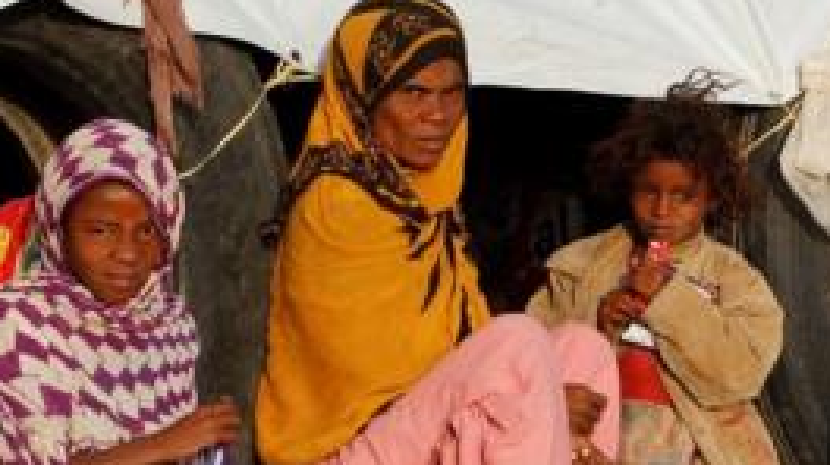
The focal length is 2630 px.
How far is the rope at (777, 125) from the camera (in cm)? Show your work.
Endpoints: (741, 155), (802, 100)
Real span ≈ 21.1 cm
Span in pixels = √((802 - 741)² + (155 - 100)²) = 82 px
Depth = focal length · real span / span in pixels = 2630 · 21.1 / 82 = 676.7 cm
